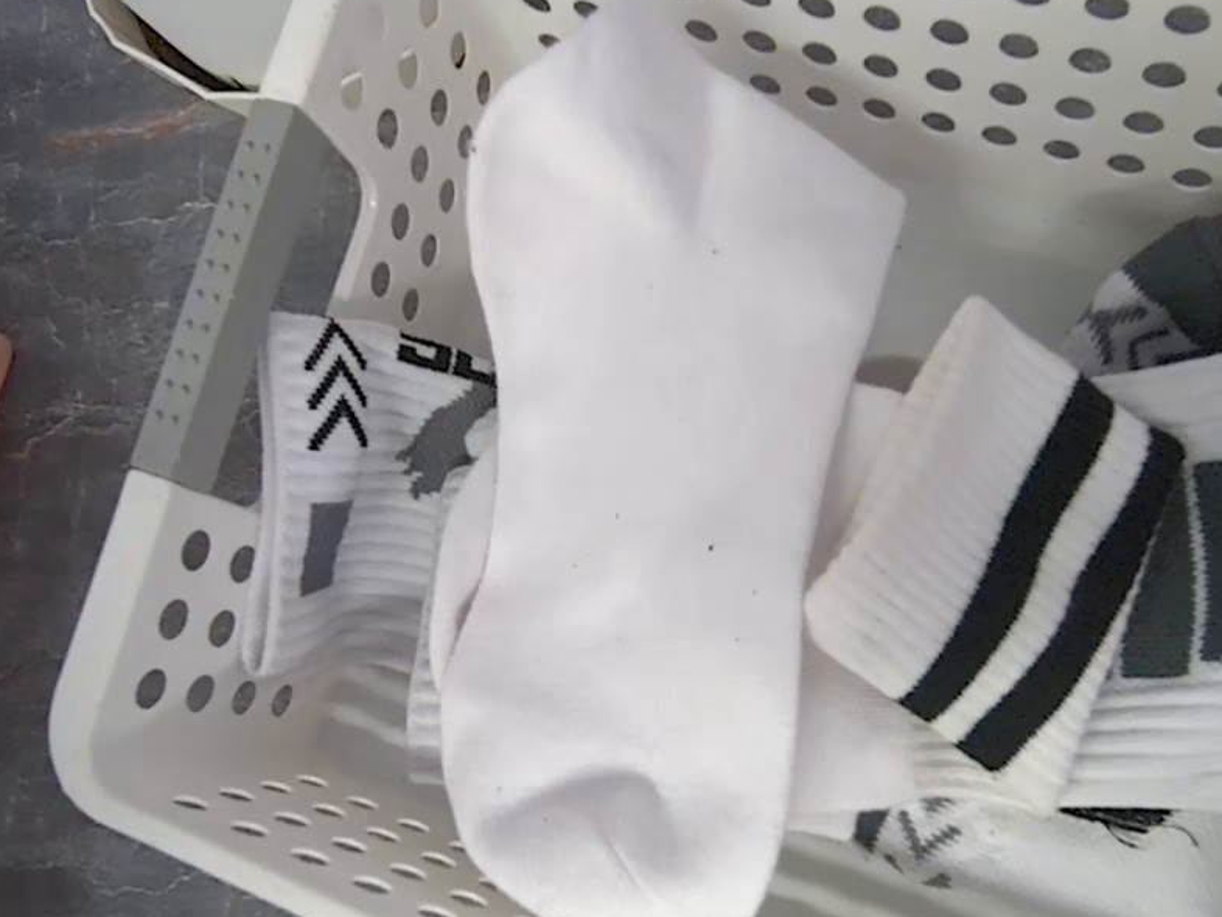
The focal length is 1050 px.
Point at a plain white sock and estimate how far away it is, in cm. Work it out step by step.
Location: (677, 240)
Opposite edges: (546, 915), (710, 68)
Size in pixels = √((710 - 546)² + (915 - 68)²) = 863 px
Real size ≈ 16.1 cm
Distance from the camera = focal length · real size / size in pixels = 1050 · 16.1 / 863 = 19.6 cm
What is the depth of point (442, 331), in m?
0.291
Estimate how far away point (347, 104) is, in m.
0.235
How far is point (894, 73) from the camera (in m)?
0.241
